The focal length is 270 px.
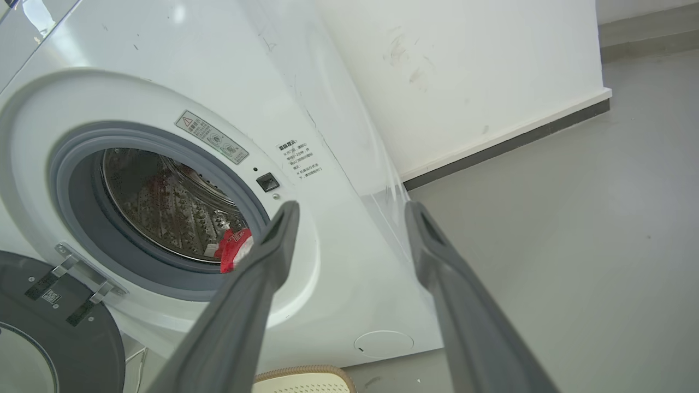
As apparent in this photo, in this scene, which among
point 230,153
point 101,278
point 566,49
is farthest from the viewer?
point 566,49

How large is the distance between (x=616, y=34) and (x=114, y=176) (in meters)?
1.69

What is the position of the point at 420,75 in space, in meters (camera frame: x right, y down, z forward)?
(0.214, -0.349, 0.795)

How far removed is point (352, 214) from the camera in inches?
13.44

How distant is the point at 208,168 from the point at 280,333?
1.143 ft

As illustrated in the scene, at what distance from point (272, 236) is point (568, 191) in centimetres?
82.8

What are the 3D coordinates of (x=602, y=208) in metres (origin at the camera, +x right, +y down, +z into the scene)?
(0.583, 0.037, 0.593)

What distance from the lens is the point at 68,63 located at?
0.25 meters

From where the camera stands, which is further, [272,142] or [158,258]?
[158,258]

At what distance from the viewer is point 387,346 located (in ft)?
1.71

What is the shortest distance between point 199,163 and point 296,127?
144 millimetres

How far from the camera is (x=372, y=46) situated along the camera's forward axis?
762mm

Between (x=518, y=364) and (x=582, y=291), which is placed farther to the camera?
(x=582, y=291)

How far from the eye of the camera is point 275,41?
0.26 meters

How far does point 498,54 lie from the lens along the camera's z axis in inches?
29.39

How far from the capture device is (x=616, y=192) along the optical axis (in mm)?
602

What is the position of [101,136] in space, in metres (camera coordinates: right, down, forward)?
(-0.301, -0.069, 0.315)

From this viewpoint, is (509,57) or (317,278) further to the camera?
(509,57)

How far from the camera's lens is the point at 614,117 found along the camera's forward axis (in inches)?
30.65

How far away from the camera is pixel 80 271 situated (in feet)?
1.48

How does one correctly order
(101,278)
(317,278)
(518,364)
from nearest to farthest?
(518,364)
(317,278)
(101,278)

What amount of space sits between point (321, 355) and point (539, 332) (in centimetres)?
42.1

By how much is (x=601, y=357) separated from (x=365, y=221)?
453 mm
